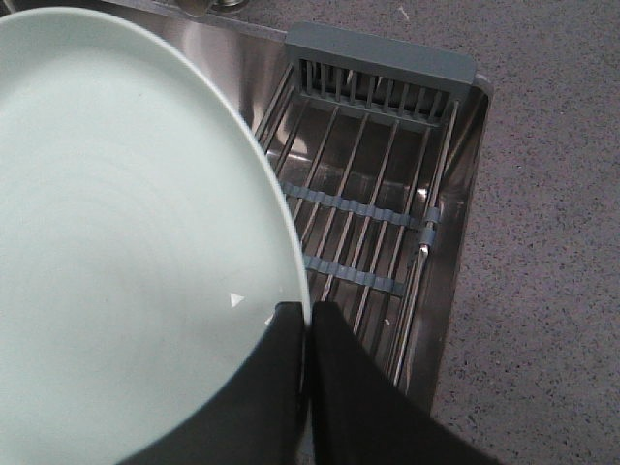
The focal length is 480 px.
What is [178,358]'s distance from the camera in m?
0.143

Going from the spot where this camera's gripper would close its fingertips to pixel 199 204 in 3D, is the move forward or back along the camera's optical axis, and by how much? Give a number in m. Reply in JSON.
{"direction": "forward", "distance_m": 0.023}

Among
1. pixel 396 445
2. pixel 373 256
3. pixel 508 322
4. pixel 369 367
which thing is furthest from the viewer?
pixel 373 256

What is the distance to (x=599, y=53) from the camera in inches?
18.90

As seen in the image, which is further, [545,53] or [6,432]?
[545,53]

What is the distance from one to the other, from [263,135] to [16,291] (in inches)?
13.86

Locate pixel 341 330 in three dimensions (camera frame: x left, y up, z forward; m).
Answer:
(-0.006, -0.024, 0.100)

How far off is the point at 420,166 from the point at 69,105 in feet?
1.254

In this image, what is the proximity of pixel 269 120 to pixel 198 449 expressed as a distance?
44.7 centimetres

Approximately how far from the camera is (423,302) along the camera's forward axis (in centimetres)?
36.9

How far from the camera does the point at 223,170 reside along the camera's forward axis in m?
0.143

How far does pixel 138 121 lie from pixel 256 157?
4.1 centimetres

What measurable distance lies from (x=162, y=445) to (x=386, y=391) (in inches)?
1.39

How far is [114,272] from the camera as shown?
0.491 feet

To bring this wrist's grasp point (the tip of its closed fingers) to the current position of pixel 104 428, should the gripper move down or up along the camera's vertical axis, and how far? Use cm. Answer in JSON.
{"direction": "down", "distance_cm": 3.5}

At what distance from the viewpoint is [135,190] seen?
0.148 metres

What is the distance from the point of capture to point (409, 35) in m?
0.500

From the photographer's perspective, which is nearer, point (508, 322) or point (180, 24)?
point (508, 322)

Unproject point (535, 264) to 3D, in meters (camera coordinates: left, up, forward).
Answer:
(-0.169, -0.036, 0.370)

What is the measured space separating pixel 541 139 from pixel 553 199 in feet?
0.206

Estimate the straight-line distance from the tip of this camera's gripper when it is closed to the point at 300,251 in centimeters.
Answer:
2.4

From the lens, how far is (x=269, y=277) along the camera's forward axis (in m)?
0.138

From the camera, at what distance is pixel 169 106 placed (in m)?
0.146

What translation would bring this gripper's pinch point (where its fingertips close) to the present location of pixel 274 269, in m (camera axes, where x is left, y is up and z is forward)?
(0.011, 0.015, 0.018)

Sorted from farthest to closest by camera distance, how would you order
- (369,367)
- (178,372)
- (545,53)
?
1. (545,53)
2. (178,372)
3. (369,367)

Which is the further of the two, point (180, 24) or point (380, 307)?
point (180, 24)

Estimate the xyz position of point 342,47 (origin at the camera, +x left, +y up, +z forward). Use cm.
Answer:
(-3.1, 17.0, 48.7)
